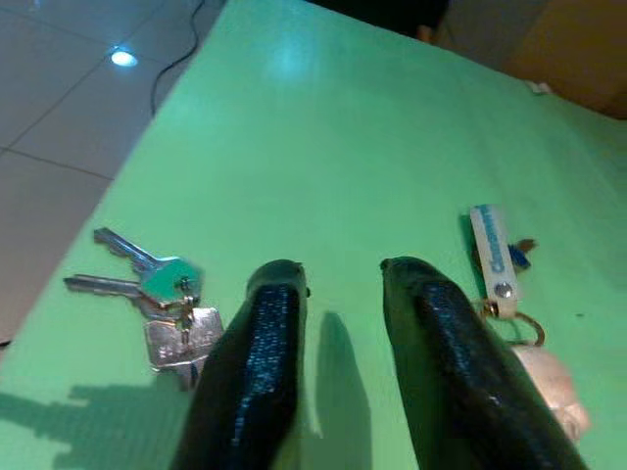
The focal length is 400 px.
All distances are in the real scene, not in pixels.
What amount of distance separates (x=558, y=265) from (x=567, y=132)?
0.24m

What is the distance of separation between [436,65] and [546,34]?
0.13 metres

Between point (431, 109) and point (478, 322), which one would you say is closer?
point (478, 322)

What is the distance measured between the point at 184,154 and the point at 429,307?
170 millimetres

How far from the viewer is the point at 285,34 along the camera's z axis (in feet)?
1.13

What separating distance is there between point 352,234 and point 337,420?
0.304 ft

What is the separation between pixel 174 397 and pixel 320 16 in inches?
15.54

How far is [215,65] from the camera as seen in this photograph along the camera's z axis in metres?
0.28

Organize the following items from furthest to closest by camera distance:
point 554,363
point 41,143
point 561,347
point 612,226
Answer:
point 41,143
point 612,226
point 561,347
point 554,363

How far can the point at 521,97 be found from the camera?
17.02 inches

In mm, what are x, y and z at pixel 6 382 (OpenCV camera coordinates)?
(-90, 43, 115)

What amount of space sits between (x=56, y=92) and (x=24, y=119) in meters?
0.11

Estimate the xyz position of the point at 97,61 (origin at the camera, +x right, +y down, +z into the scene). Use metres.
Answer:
(-0.587, -0.461, 1.060)

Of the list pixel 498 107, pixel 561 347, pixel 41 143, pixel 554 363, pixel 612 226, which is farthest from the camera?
pixel 41 143

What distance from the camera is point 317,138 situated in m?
0.25

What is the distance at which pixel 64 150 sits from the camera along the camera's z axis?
0.86 meters

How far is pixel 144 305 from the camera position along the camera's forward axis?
0.14 m

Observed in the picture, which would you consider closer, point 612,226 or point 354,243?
point 354,243

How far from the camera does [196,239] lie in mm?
171

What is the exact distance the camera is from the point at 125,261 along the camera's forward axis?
0.506 feet

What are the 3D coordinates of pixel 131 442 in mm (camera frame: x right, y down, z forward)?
(-53, 60, 114)

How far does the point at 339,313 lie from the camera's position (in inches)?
6.48

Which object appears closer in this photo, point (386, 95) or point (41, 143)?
point (386, 95)
